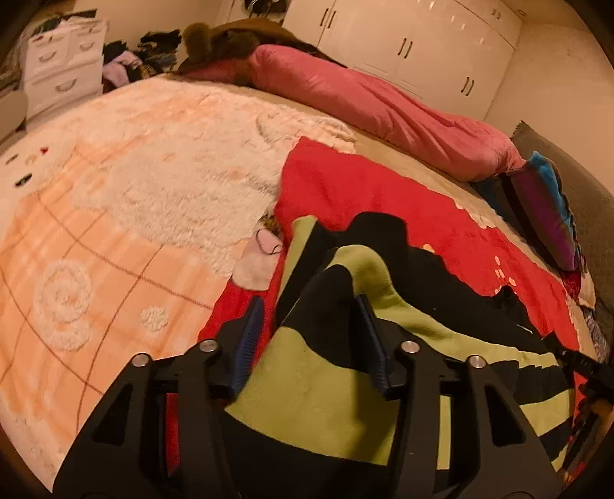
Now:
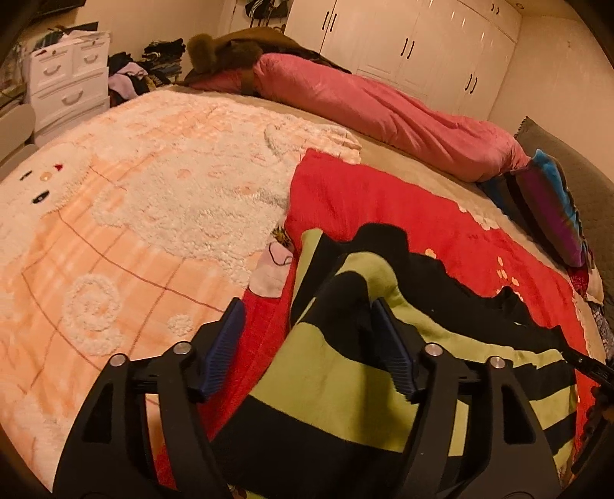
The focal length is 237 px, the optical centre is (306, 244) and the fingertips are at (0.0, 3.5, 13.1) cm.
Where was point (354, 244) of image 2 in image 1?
[348, 234]
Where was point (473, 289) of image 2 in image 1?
[473, 288]
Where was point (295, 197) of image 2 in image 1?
[287, 183]
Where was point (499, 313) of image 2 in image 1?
[500, 313]
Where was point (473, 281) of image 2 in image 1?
[473, 279]
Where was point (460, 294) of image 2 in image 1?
[462, 291]
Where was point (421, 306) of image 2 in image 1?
[421, 304]
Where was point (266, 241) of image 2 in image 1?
[254, 228]
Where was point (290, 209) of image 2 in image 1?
[281, 195]
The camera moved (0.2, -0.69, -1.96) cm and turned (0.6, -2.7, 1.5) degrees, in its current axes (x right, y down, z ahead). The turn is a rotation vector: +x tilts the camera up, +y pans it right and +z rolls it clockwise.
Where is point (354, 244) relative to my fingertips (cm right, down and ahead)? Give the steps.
Same point in image 1: (348, 234)
Lens distortion: small
With the camera's turn undone = (348, 234) rotated by (-0.6, 2.7, -1.5) degrees = (359, 235)
Shift in y = 235 − 244 = -9 px, too small to triangulate
Estimated depth ≈ 15.6 cm
Right of the camera = (x − centre x) × depth ÷ focal length = (354 − 306) × 15.6 ÷ 237 = 3.2 cm
Down from the camera = (y − centre y) × depth ÷ focal length = (244 − 244) × 15.6 ÷ 237 = 0.0 cm
Offset = (right, down, depth) − fingertips = (3.2, 0.0, 15.6) − (0.0, 3.5, 13.1) = (3.2, -3.5, 2.5) cm
Between the fingers? no
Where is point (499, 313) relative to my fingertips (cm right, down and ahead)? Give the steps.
Same point in image 1: (500, 313)
Lens distortion: too large to triangulate
Estimated depth ≈ 18.0 cm
Right of the camera ≈ 20.2 cm
Down from the camera ≈ 7.3 cm
Offset = (right, down, depth) − fingertips = (20.2, 7.3, 18.0) − (0.0, 3.5, 13.1) = (20.2, 3.8, 4.9) cm
Between the fingers? no
